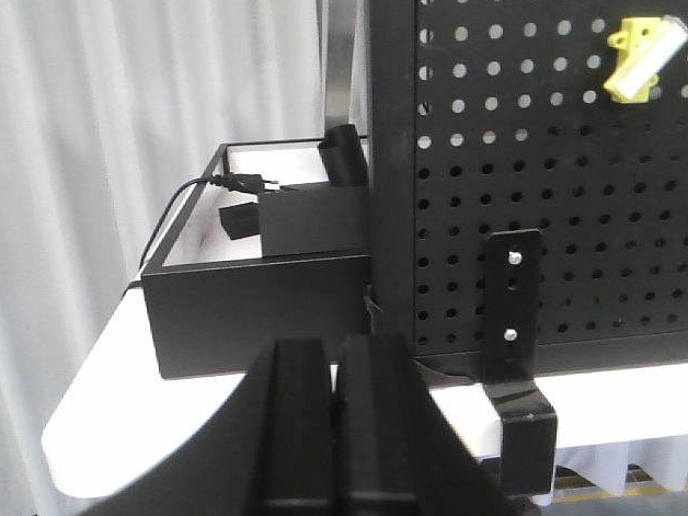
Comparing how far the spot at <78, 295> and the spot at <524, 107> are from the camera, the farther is the spot at <78, 295>.
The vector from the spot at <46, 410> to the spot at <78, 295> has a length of 30.3 cm.
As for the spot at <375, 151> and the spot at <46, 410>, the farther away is the spot at <46, 410>.
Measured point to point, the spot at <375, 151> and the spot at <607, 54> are 11.7 cm apart.
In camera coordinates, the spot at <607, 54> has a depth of 25.4 cm.
